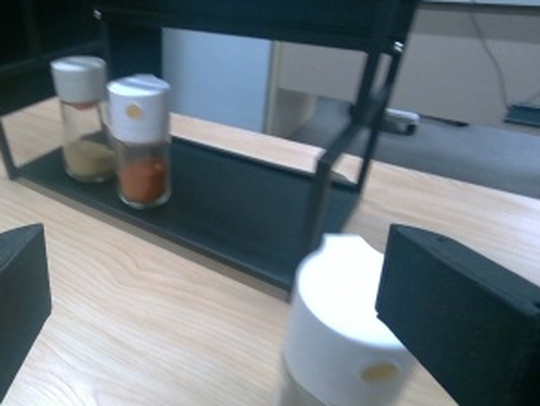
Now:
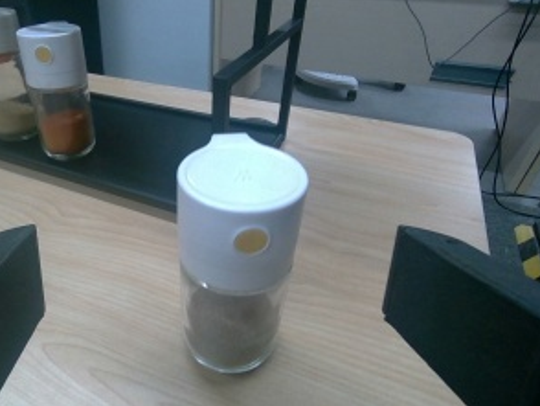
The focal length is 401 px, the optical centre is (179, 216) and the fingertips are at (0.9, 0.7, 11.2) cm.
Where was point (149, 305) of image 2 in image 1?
[230, 382]
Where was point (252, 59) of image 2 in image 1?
[349, 136]
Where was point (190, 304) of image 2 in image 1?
[286, 399]
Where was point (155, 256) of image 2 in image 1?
[233, 324]
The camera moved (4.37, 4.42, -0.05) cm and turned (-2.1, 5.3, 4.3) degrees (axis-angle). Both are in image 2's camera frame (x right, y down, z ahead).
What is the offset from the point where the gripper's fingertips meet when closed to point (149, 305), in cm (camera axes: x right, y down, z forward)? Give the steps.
In image 1: (230, 382)
Lens distortion: small
With the camera's turn undone = (230, 382) rotated by (2.1, -5.3, -4.3) degrees = (204, 361)
Disparity in y = 361 - 305 = 56 px
Pixels from centre = 361 - 216 = 145 px
Depth = (focal length · move down - pixels from centre · move ahead) / disparity = (401 · 4.42 - 145 · (-0.05)) / 56 = (1772.42 - (-7.25)) / 56 = 1779.67 / 56 = 31.8 cm
Right of the camera = (x - centre x) · depth / focal length = (149 - 179) · 31.8 / 401 = -2.4 cm
Down from the camera = (y - centre y) · depth / focal length = (305 - 216) · 31.8 / 401 = 7.1 cm
From the fingertips = (right, down, depth) - fingertips = (-2.4, 7.1, 31.8) - (0.9, 0.7, 11.2) = (-3.3, 6.4, 20.6) cm
Between the fingers? no
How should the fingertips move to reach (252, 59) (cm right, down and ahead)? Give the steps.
In image 1: (349, 136)
Lens distortion: small
With the camera's turn undone = (349, 136) rotated by (2.1, -5.3, -4.3) degrees = (301, 113)
Disparity in y = 113 - 59 = 54 px
Pixels from centre = 113 - 216 = -103 px
Depth = (focal length · move down - pixels from centre · move ahead) / disparity = (401 · 4.42 - (-103) · (-0.05)) / 54 = (1772.42 - 5.15) / 54 = 1767.27 / 54 = 32.7 cm
Right of the camera = (x - centre x) · depth / focal length = (252 - 179) · 32.7 / 401 = 6.0 cm
Down from the camera = (y - centre y) · depth / focal length = (59 - 216) · 32.7 / 401 = -12.8 cm
From the fingertips = (right, down, depth) - fingertips = (6.0, -12.8, 32.7) - (0.9, 0.7, 11.2) = (5.1, -13.5, 21.5) cm
Between the fingers? no
